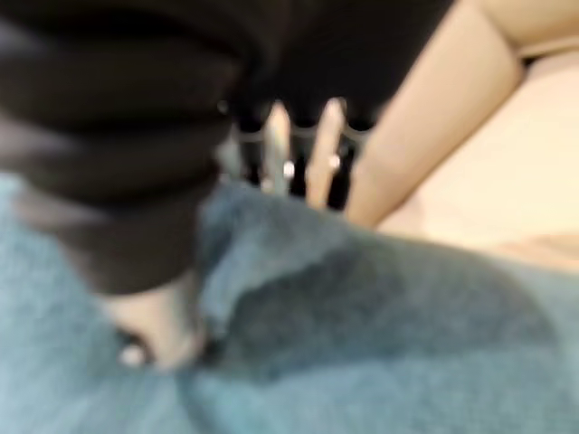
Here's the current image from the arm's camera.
deeper of pixel x=224, y=229 and pixel x=460, y=383:
pixel x=224, y=229
depth at pixel x=342, y=332:
7.8 centimetres
camera-to-pixel x=310, y=255 distance:
8.6 centimetres
pixel x=254, y=342 distance to camera:
7.6 centimetres
